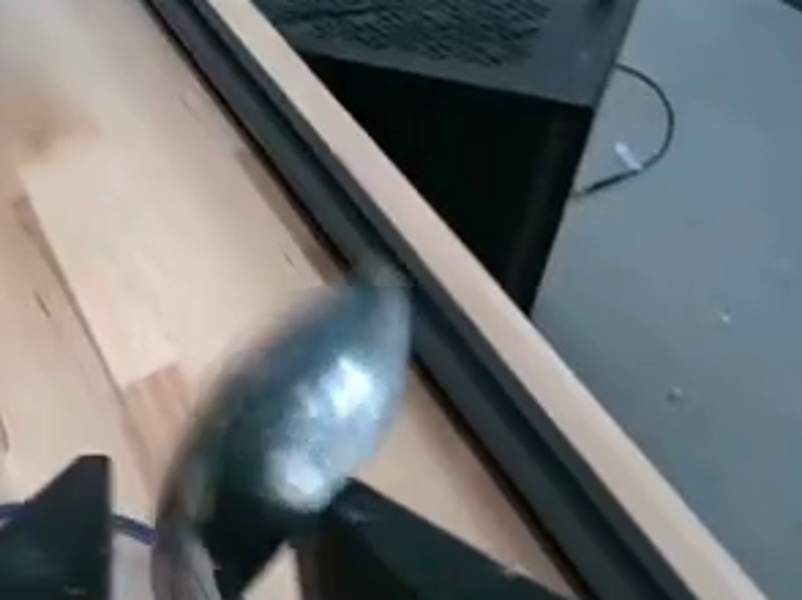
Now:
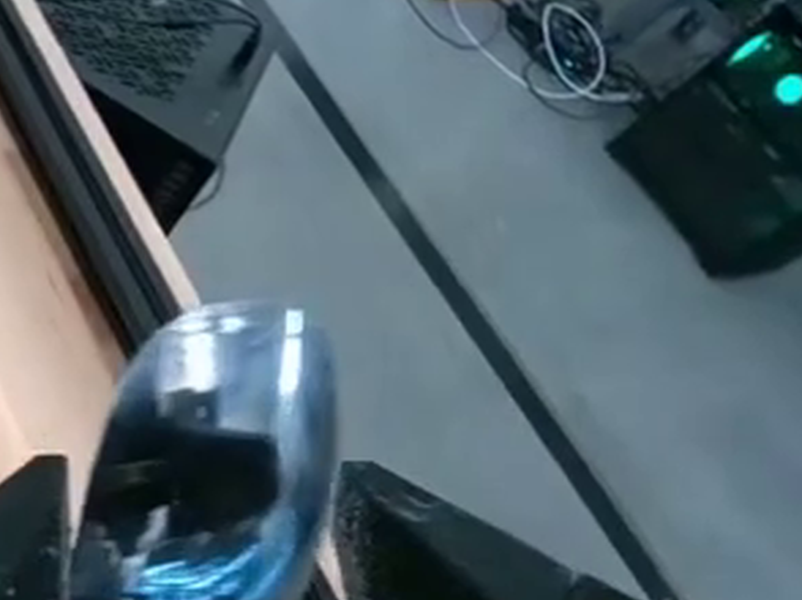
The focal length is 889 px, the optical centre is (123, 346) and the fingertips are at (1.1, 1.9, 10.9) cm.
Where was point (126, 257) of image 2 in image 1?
[351, 218]
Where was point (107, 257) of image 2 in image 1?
[333, 223]
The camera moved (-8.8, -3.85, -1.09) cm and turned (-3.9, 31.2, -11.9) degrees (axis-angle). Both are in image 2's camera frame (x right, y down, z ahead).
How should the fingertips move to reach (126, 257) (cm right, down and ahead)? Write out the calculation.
Match in image 1: (351, 218)
Lens distortion: small
With the camera's turn undone = (351, 218) rotated by (3.9, -31.2, 11.9) degrees = (-113, 153)
Shift in x = -113 - 126 = -239 px
Pixels from centre = -113 - 123 = -236 px
Depth = (focal length * move right - pixels from centre * move ahead) / shift = (889 * (-8.8) - (-236) * (-1.09)) / (-239) = (-7823.2 - 257.24) / (-239) = -8080.44 / (-239) = 33.8 cm
Right of the camera = (x - centre x) * depth / focal length = (126 - 123) * 33.8 / 889 = 0.1 cm
Down from the camera = (y - centre y) * depth / focal length = (257 - 346) * 33.8 / 889 = -3.4 cm
Offset = (right, down, depth) - fingertips = (0.1, -3.4, 33.8) - (1.1, 1.9, 10.9) = (-1.0, -5.3, 22.9) cm
Between the fingers? no
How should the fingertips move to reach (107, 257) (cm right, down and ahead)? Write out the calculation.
Match in image 1: (333, 223)
Lens distortion: small
With the camera's turn undone = (333, 223) rotated by (3.9, -31.2, 11.9) degrees = (-132, 153)
Shift in x = -132 - 107 = -239 px
Pixels from centre = -132 - 123 = -255 px
Depth = (focal length * move right - pixels from centre * move ahead) / shift = (889 * (-8.8) - (-255) * (-1.09)) / (-239) = (-7823.2 - 277.95) / (-239) = -8101.15 / (-239) = 33.9 cm
Right of the camera = (x - centre x) * depth / focal length = (107 - 123) * 33.9 / 889 = -0.6 cm
Down from the camera = (y - centre y) * depth / focal length = (257 - 346) * 33.9 / 889 = -3.4 cm
Offset = (right, down, depth) - fingertips = (-0.6, -3.4, 33.9) - (1.1, 1.9, 10.9) = (-1.7, -5.3, 23.0) cm
Between the fingers? no
